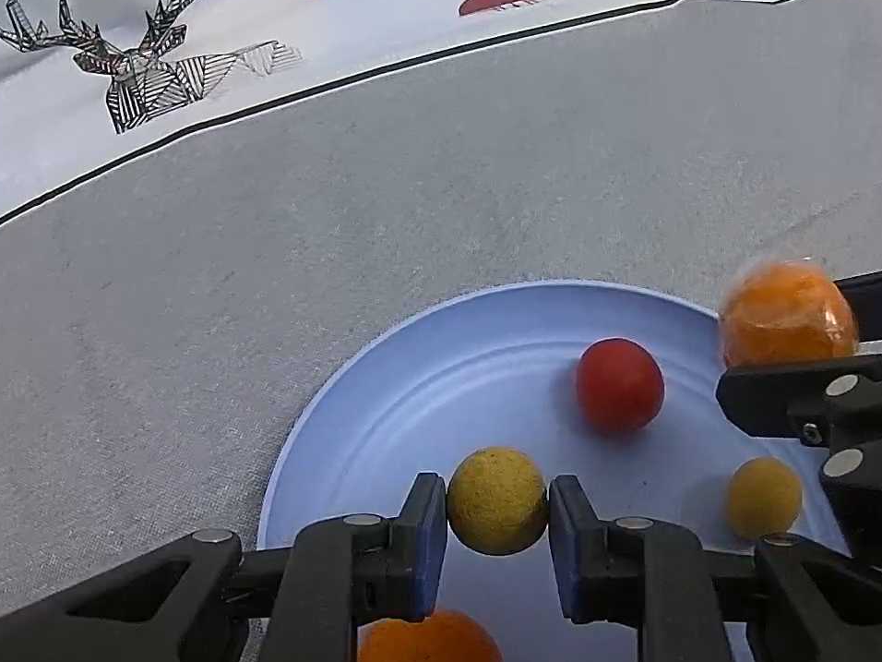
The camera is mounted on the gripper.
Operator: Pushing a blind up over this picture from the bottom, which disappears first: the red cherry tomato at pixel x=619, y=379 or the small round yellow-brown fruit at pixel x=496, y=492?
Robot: the small round yellow-brown fruit
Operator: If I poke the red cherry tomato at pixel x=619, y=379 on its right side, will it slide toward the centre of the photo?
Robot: yes
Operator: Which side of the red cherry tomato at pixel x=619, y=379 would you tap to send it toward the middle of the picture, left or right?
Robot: right
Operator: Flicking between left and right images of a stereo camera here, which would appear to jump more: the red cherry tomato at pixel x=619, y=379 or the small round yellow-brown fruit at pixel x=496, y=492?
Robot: the small round yellow-brown fruit
